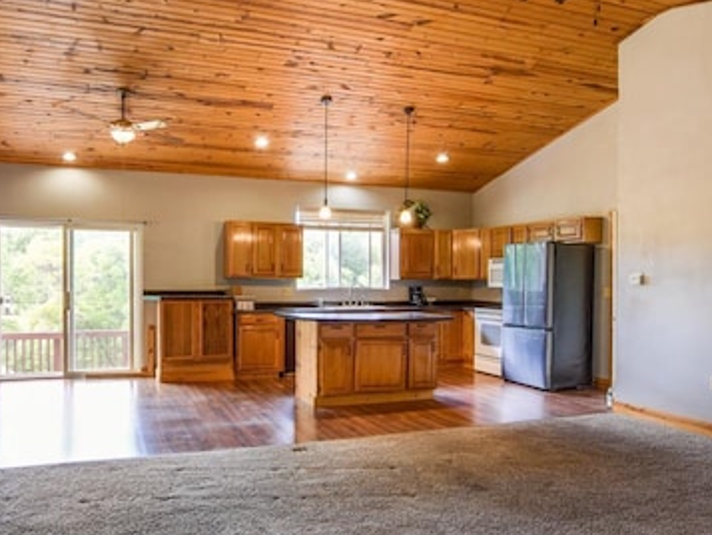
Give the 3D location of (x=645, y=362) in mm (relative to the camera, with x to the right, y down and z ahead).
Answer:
(2626, 879, 5392)

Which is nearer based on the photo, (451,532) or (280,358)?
(451,532)

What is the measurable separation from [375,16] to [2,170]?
5060 mm

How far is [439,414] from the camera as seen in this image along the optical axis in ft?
17.8

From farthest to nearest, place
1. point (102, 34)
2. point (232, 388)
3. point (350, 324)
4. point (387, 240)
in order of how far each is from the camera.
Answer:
point (387, 240), point (232, 388), point (350, 324), point (102, 34)

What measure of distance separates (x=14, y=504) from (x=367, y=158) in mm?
6056

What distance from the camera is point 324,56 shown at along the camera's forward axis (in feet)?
17.8

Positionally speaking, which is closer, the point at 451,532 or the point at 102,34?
the point at 451,532

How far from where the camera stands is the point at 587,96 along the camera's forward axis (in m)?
6.81

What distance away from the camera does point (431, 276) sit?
352 inches

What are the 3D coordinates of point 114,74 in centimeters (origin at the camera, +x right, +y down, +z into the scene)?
(-233, -185, 526)

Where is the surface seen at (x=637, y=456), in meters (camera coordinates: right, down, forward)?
(1.99, 1.36, 4.18)

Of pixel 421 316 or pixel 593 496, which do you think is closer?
pixel 593 496

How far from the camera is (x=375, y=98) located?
20.7 feet

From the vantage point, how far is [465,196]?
31.2ft

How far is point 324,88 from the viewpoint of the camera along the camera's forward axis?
598cm

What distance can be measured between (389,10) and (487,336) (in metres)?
4.61

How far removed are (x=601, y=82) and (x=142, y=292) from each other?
6.14 meters

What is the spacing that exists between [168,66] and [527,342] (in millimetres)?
5099

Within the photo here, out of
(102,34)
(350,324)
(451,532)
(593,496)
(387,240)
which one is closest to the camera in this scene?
(451,532)

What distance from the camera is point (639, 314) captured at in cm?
547

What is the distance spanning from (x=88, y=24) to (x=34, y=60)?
81 centimetres

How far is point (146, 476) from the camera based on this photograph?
3423mm
